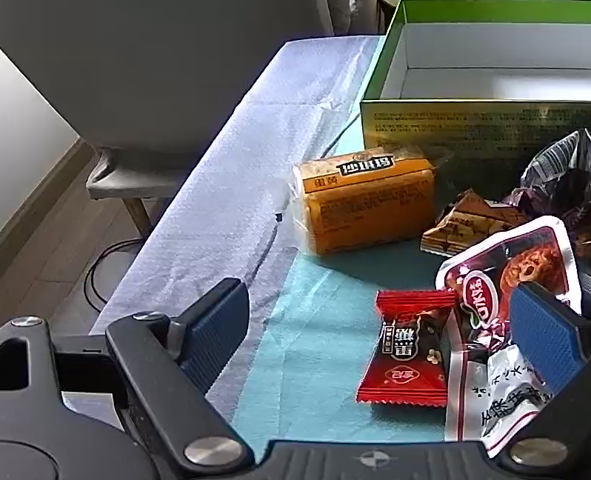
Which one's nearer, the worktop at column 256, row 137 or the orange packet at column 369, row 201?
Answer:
the orange packet
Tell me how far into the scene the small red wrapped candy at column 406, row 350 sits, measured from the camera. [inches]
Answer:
9.0 in
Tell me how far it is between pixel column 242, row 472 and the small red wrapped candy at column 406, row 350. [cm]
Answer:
17.3 cm
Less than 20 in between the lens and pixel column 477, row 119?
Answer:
yes
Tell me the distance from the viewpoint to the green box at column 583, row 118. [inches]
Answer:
10.0 in
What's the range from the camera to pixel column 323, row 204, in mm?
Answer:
275 mm
